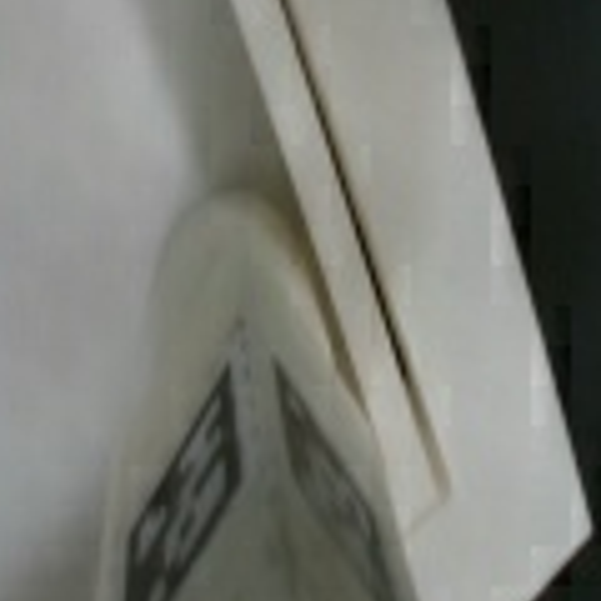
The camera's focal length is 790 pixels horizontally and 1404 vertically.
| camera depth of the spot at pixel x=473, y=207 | 13.2 centimetres |
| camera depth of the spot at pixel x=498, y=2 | 15.4 centimetres |
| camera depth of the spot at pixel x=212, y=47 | 14.5 centimetres |
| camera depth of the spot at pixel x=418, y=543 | 14.3 centimetres |
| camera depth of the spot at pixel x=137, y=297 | 15.2 centimetres |
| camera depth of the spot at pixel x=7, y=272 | 14.7 centimetres |
